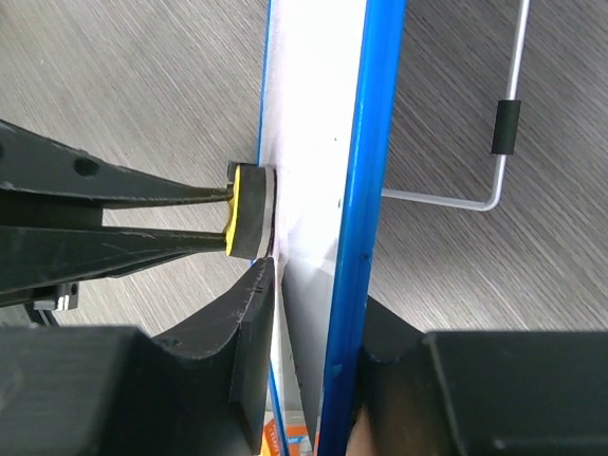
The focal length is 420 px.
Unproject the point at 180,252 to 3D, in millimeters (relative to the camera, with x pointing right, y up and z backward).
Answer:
(-55, -11, -185)

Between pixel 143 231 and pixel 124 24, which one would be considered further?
pixel 124 24

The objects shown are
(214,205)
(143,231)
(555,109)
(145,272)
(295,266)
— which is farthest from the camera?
(145,272)

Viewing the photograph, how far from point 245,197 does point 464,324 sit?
15.5 cm

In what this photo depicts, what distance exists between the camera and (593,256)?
209mm

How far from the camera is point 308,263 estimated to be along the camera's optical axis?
0.104 meters

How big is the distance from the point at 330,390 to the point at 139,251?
0.117m

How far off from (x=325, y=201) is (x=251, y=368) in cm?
3.9

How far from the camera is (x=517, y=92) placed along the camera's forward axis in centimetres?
21.6

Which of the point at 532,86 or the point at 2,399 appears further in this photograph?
the point at 532,86

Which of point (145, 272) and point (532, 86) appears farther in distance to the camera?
point (145, 272)

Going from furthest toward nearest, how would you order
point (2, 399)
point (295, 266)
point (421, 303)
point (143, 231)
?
point (421, 303)
point (143, 231)
point (295, 266)
point (2, 399)

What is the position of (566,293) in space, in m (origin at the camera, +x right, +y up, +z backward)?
(0.139, -0.035, -0.217)

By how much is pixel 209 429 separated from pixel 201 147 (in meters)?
0.280

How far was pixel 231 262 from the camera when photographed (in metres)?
0.318

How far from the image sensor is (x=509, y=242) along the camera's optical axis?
8.93 inches

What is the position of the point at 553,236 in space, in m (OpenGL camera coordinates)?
(0.132, -0.004, -0.216)

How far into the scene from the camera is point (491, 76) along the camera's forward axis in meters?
0.221

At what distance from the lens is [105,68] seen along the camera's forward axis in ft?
1.176

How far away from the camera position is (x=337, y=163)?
0.080 m

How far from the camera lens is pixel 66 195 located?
148mm

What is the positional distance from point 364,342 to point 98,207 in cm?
13.6

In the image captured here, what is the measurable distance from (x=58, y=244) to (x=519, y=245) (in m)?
0.219
